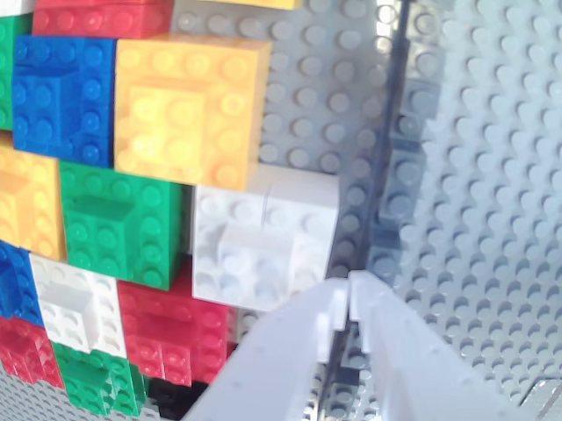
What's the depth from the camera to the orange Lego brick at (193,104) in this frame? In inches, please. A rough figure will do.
3 inches
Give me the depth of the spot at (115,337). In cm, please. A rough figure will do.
13 centimetres
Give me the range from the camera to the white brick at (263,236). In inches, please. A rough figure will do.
4 inches
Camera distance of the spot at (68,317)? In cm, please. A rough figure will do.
11 centimetres
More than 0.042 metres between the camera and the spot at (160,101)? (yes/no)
yes
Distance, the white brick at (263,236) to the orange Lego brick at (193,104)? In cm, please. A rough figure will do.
3 centimetres
